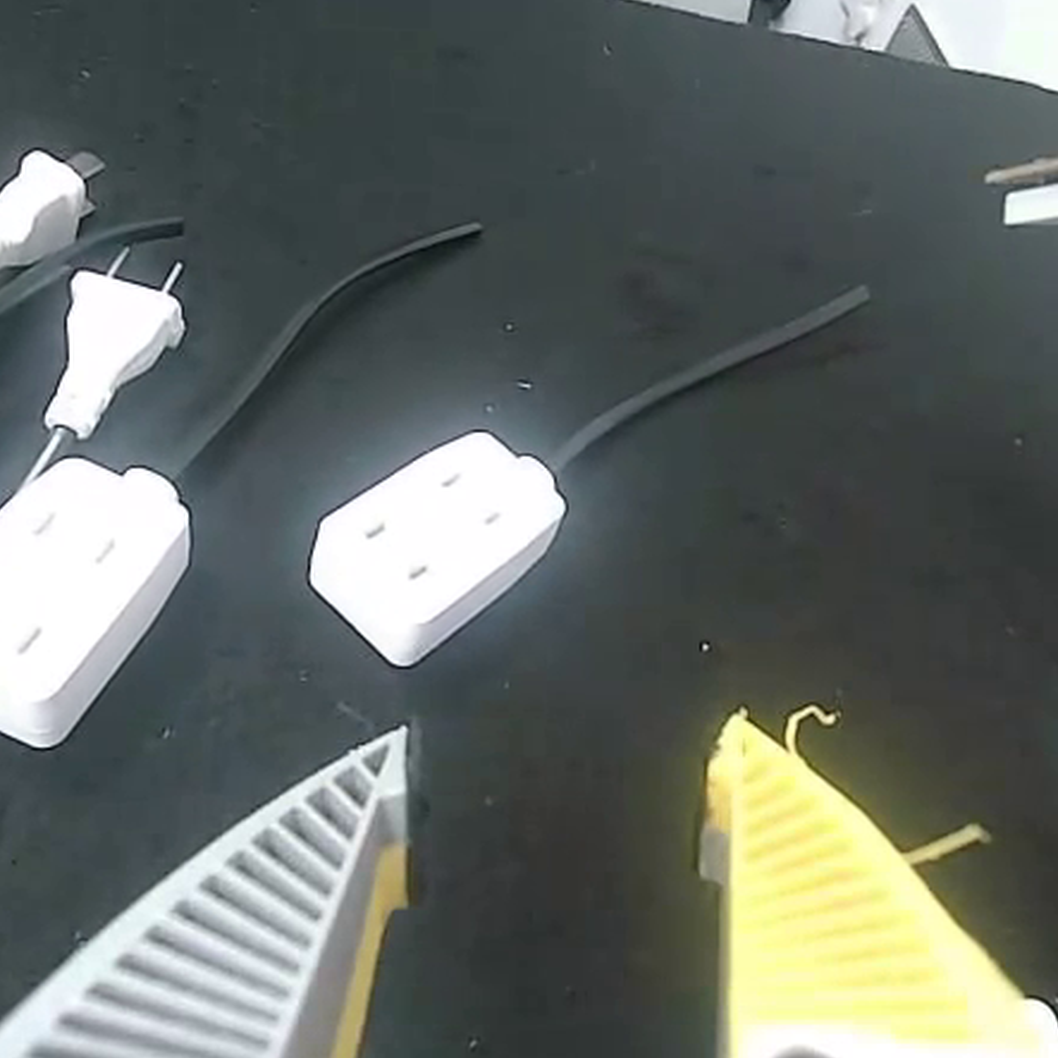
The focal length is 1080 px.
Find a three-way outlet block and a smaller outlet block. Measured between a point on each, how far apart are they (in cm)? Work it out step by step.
Three-way outlet block: at (39, 595), depth ~ 18.6 cm
Smaller outlet block: at (435, 545), depth ~ 21.2 cm
Offset in the image plane ~ 6.6 cm
Depth offset = 21.2 - 18.6 = 2.6 cm
Total distance = sqrt(offset in the image plane**2 + depth offset**2) = sqrt(6.6**2 + 2.6**2) = 7.1 cm
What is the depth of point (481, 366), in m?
0.27
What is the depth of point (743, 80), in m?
0.38
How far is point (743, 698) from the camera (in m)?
0.23
